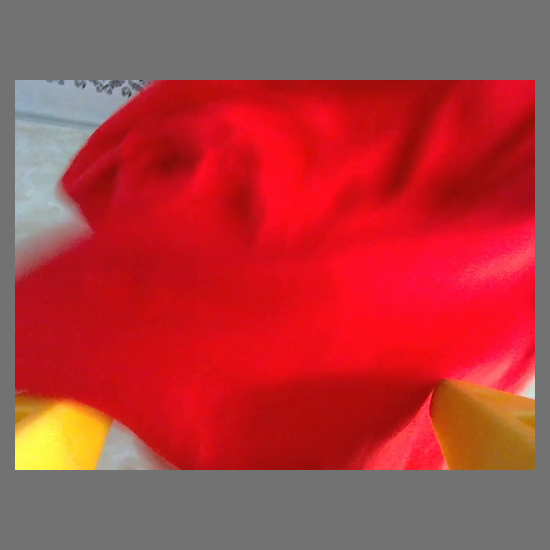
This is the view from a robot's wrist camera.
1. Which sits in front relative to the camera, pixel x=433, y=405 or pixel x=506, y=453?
Pixel x=506, y=453
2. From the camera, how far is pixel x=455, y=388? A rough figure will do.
Approx. 84 millimetres
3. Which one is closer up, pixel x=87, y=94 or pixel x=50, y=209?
Pixel x=50, y=209
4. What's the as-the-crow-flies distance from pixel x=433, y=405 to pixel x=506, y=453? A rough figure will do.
Approx. 28 millimetres
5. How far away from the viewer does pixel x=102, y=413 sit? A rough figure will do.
Approx. 89 millimetres
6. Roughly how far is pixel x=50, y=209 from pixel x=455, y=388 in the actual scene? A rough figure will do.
Approx. 413 millimetres
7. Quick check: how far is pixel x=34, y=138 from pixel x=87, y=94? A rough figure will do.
Approx. 103 millimetres
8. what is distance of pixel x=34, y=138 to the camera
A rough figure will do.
Approx. 410 millimetres
